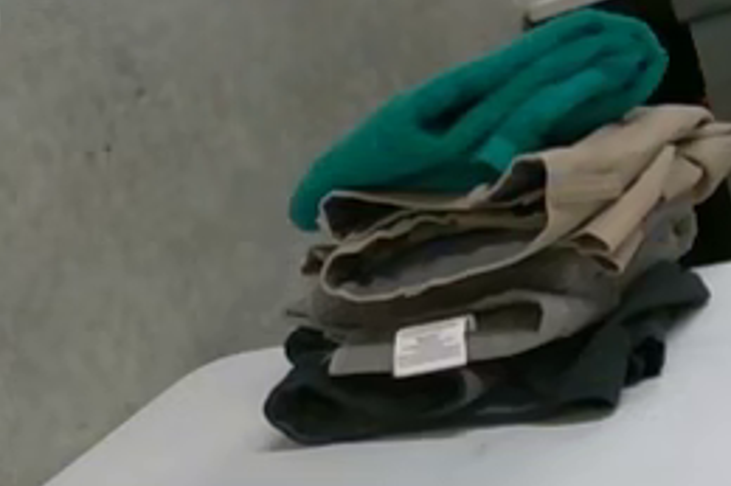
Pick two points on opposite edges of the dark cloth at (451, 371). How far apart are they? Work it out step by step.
Actual span ~ 24.6 cm
Edge pixels: (266, 405), (665, 333)
Span in the image = sqrt((665 - 266)**2 + (405 - 333)**2) = 405 px
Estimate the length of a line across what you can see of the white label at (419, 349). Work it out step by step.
Actual span ~ 4.3 cm
Edge pixels: (394, 354), (466, 342)
Span in the image = sqrt((466 - 394)**2 + (354 - 342)**2) = 73 px
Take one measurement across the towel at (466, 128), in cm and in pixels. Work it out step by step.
Actual span ~ 24.4 cm
Edge pixels: (290, 214), (654, 37)
Span in the image = sqrt((654 - 290)**2 + (214 - 37)**2) = 405 px
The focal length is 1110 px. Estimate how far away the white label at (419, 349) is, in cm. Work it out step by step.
Distance from the camera = focal length * actual span / span in the image = 1110 * 4.3 / 73 = 65.4 cm
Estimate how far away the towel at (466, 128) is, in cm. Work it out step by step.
Distance from the camera = focal length * actual span / span in the image = 1110 * 24.4 / 405 = 66.9 cm
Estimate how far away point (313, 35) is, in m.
1.248
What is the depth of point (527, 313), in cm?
60.6
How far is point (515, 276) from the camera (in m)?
0.611
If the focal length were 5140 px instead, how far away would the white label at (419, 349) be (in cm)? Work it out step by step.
Distance from the camera = focal length * actual span / span in the image = 5140 * 4.3 / 73 = 302.8 cm
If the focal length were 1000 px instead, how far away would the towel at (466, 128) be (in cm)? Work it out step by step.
Distance from the camera = focal length * actual span / span in the image = 1000 * 24.4 / 405 = 60.2 cm
